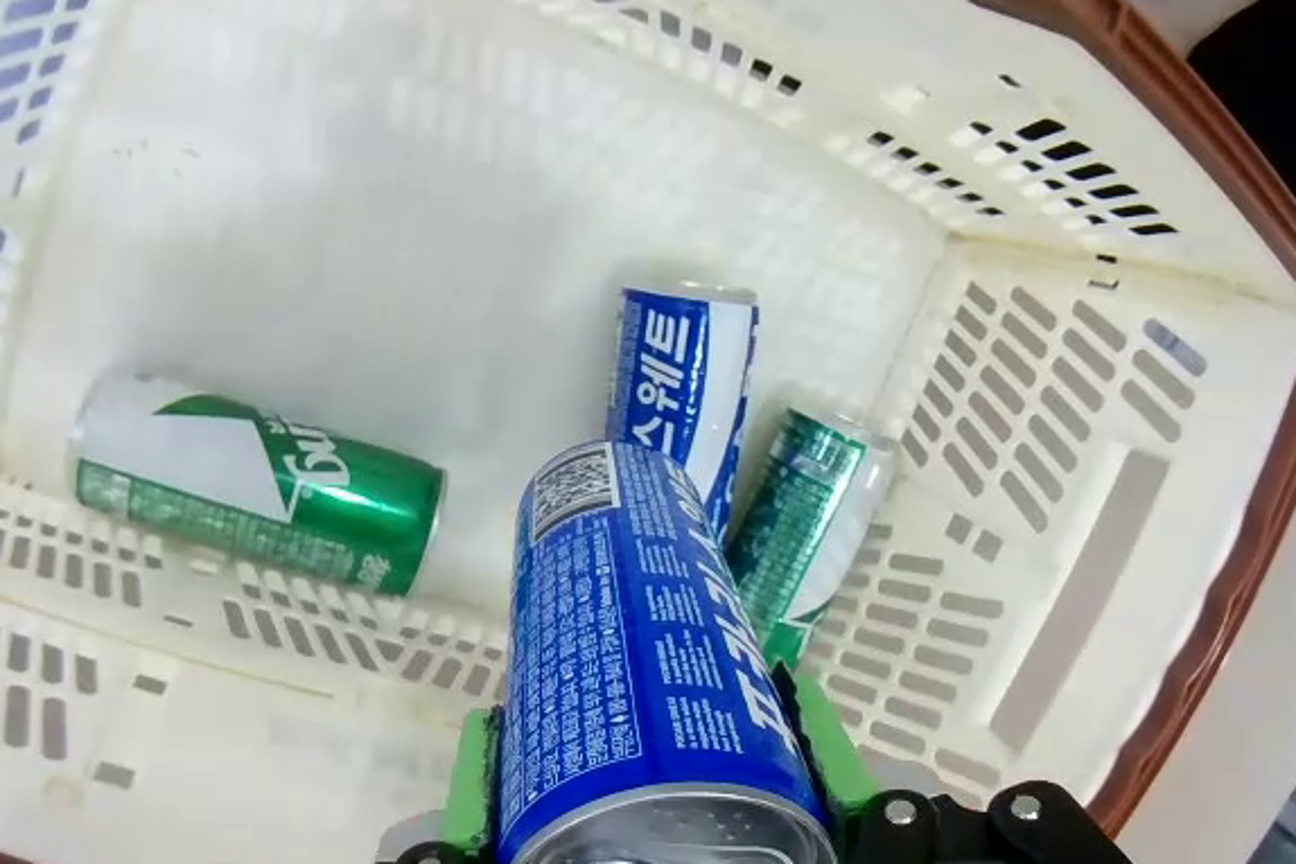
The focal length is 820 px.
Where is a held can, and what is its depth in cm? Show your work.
Pixel: (651, 666)
Endpoints: (499, 735), (780, 704)
Size in pixels = √((780 - 499)² + (735 - 704)²) = 283 px
Real size ≈ 4.6 cm
Distance from the camera = focal length · real size / size in pixels = 820 · 4.6 / 283 = 13.3 cm
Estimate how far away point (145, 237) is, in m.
0.260
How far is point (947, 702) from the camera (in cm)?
27.7
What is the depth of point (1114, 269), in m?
0.249
